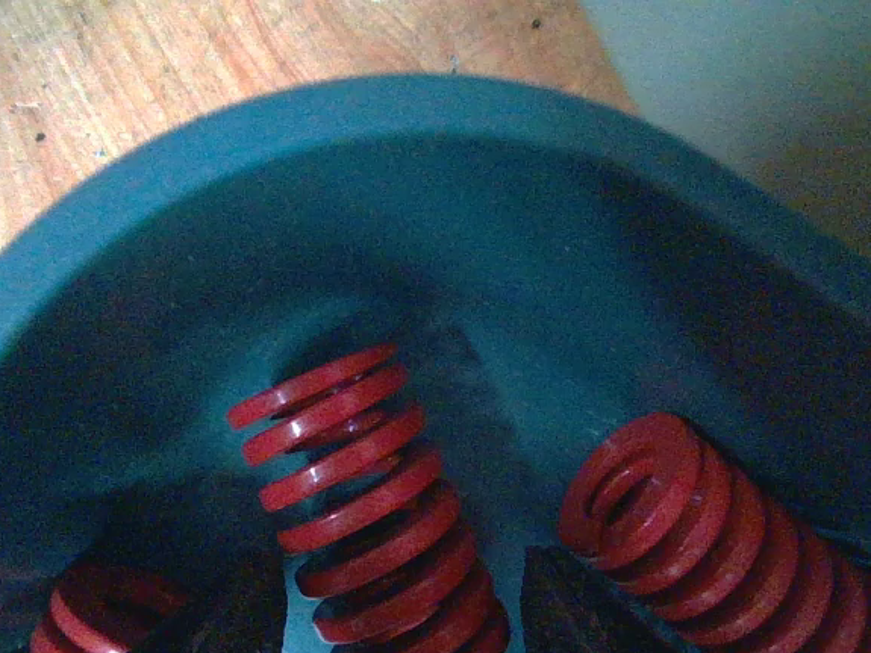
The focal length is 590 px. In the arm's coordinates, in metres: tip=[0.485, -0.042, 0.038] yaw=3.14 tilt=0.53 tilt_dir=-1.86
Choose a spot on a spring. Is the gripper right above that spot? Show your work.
Spring: at (664, 515)
Going straight down, the gripper lands at: (400, 578)
Gap right in the image ≈ 0.039 m
Gap up in the image ≈ 0.011 m
Image right, in the arm's axes = (cos(yaw), sin(yaw)) = (cos(3.14), sin(3.14)) = (-1.000, 0.002)
Image up, in the arm's axes = (-sin(yaw), cos(yaw)) = (-0.002, -1.000)
Move = gap right × image right + gap up × image up = 0.039 × (-1.000, 0.002) + 0.011 × (-0.002, -1.000) = (-0.039, -0.011) m
Goal = tip + move = (0.485, -0.042) + (-0.039, -0.011) = (0.446, -0.053) m
Distance to move = √((-0.039)² + (-0.011)²) = 0.041 m
Lined up (within 0.02 m)? 0.041 ≥ 0.02, so no
